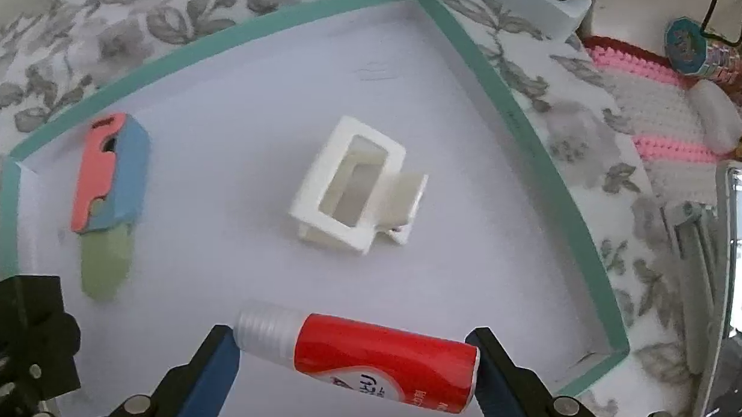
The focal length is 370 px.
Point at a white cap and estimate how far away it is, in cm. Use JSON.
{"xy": [266, 329], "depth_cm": 10.6}
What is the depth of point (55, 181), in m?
0.187
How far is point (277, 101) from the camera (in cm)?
19.1
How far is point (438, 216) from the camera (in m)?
0.170
